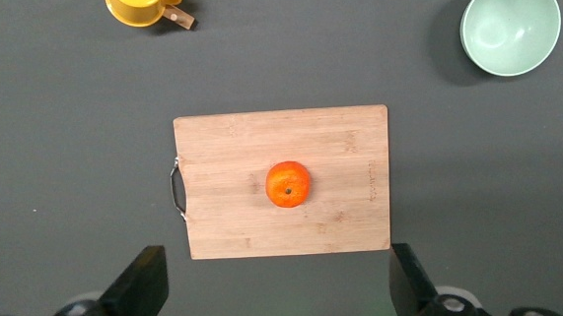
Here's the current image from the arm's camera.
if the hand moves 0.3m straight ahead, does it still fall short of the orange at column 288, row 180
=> Yes
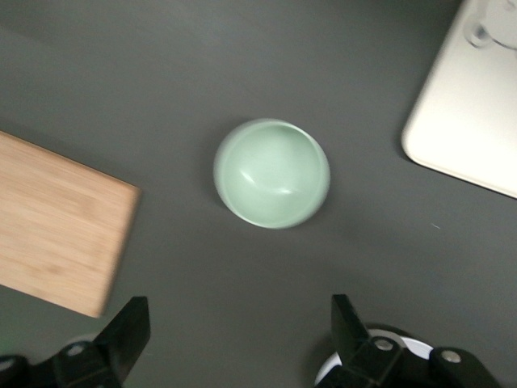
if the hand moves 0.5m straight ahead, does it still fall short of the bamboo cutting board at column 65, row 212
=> No
